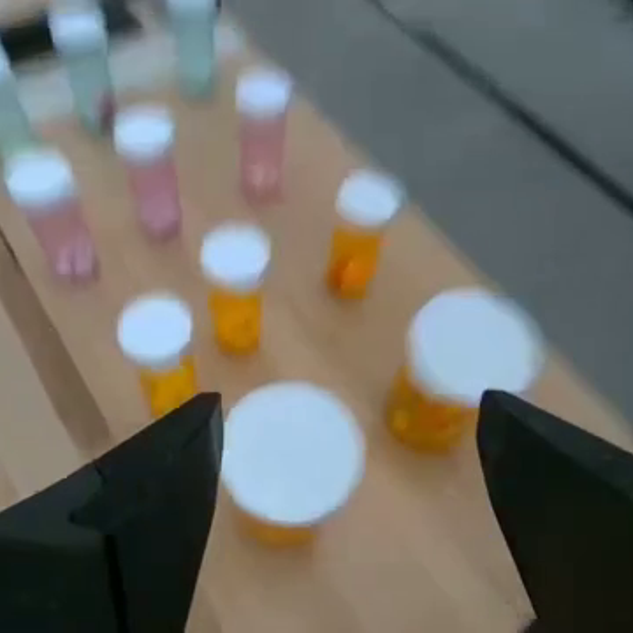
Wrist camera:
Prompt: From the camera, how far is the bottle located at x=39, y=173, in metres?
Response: 0.231 m or so.

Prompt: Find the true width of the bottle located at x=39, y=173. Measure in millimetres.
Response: Roughly 22 mm.

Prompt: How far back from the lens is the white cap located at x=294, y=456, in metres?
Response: Roughly 0.179 m.

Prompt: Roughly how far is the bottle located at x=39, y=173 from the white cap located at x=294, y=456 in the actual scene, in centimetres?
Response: They're about 15.6 cm apart.

